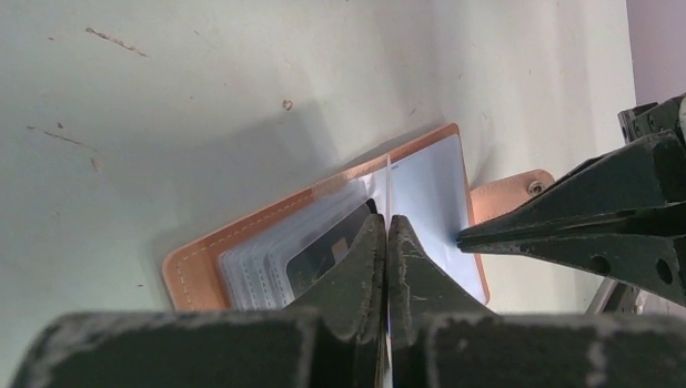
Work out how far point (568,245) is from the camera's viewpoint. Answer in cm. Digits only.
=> 17.7
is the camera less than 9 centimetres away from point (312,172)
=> No
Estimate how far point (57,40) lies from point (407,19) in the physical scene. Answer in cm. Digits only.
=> 14.7
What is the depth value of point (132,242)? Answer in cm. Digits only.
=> 13.6
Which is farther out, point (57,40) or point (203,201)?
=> point (203,201)
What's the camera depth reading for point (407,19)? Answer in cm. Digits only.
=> 21.9
